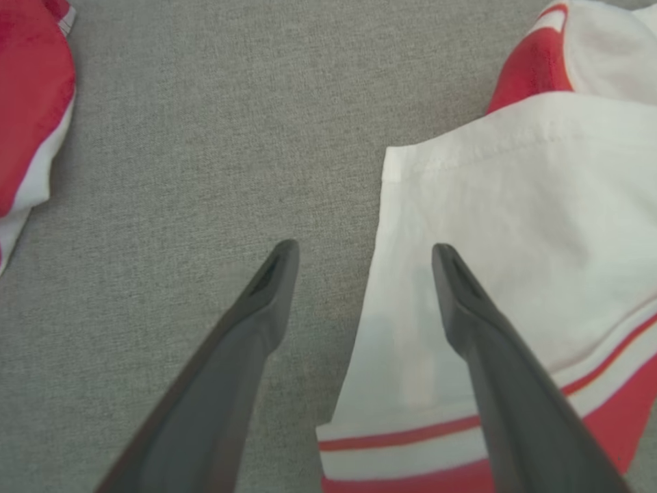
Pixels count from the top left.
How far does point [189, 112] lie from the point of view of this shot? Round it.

18 cm

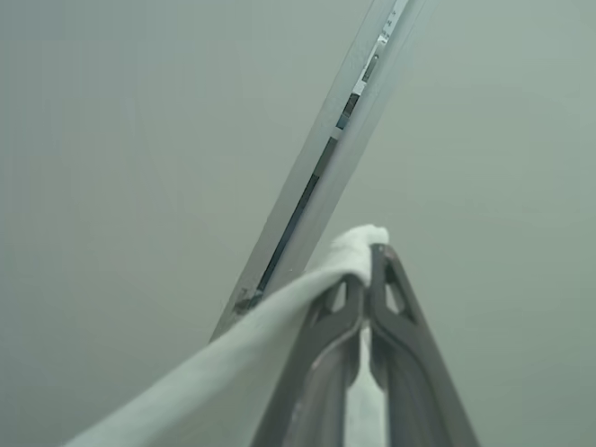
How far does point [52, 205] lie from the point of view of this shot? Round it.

52 cm

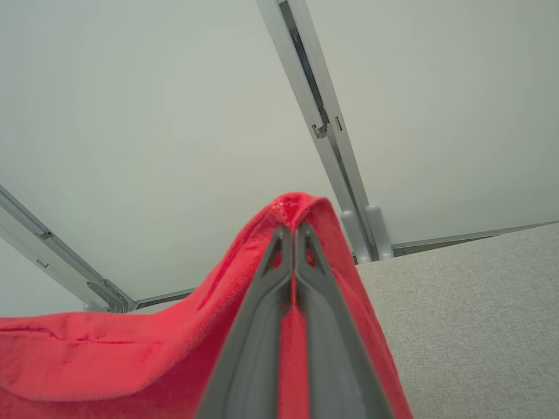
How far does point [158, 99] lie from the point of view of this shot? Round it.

69 cm

